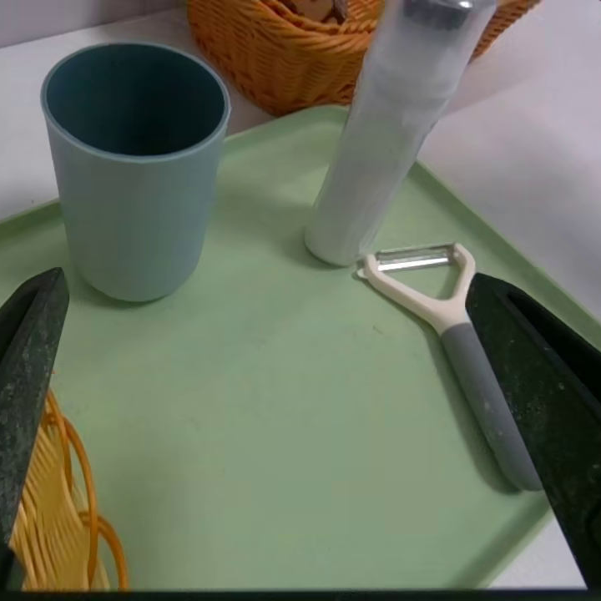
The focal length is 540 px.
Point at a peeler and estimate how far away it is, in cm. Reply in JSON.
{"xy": [441, 311], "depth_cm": 28.8}
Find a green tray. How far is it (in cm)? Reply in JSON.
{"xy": [263, 403], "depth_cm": 25.8}
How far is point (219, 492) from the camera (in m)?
0.232
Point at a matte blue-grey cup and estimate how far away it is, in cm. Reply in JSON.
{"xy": [133, 97], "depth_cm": 24.0}
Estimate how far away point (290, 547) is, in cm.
22.3
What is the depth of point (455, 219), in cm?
34.4
